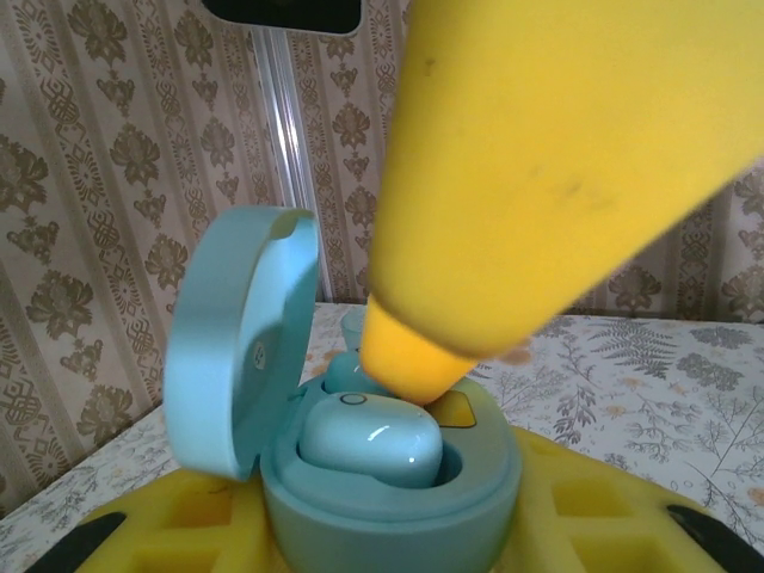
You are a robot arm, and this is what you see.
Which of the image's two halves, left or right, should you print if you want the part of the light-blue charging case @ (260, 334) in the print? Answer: left
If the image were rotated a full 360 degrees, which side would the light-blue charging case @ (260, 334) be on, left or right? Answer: left
